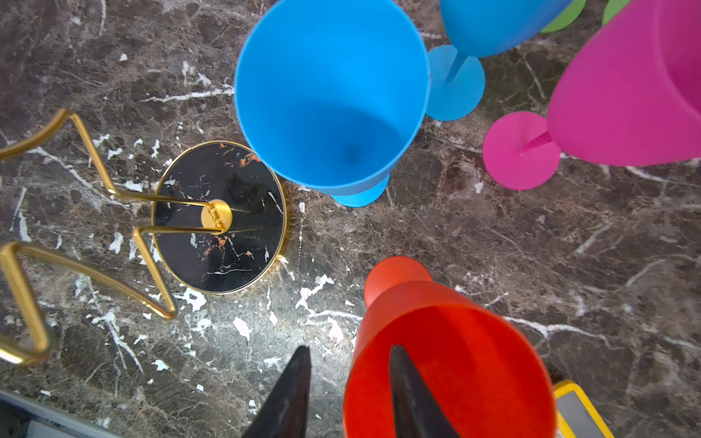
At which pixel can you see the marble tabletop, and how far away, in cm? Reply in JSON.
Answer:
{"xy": [493, 246], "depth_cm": 25.2}

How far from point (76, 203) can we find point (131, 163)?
87 millimetres

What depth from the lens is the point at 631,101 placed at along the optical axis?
0.108 metres

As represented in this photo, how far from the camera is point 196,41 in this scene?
29.1 cm

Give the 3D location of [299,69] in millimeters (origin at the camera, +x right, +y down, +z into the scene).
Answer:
(-27, -78, 135)

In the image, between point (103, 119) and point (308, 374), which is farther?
point (103, 119)

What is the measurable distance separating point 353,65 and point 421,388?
0.497 feet

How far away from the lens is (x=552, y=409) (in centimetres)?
9.4

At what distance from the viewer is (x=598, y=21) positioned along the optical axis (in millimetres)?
247

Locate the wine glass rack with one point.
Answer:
[218, 216]

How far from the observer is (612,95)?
11.5cm

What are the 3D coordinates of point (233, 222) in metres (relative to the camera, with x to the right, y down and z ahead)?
(-0.123, 0.002, 0.263)

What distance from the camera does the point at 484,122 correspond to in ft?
0.839

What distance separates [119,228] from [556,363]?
50.5cm

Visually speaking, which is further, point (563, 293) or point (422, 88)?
point (563, 293)

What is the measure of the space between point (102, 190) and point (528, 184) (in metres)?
0.488

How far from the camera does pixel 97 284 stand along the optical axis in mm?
299

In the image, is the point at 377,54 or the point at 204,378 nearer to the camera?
the point at 377,54

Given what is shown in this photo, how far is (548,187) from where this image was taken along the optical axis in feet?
0.814
